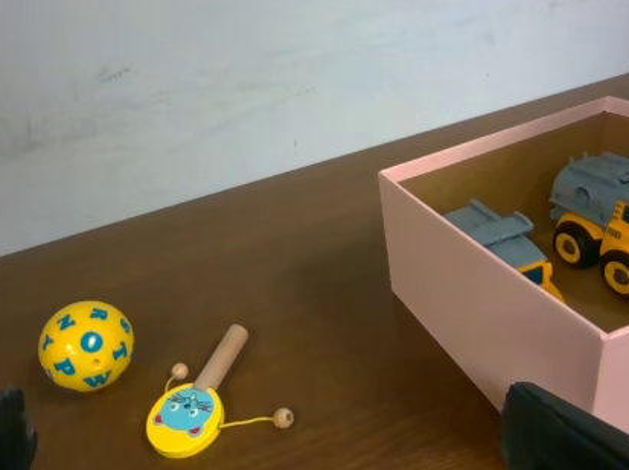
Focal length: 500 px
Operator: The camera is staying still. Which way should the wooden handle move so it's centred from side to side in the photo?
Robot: Right
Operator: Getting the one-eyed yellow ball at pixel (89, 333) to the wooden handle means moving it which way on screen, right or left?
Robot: Right
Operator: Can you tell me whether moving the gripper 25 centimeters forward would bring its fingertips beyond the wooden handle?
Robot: Yes
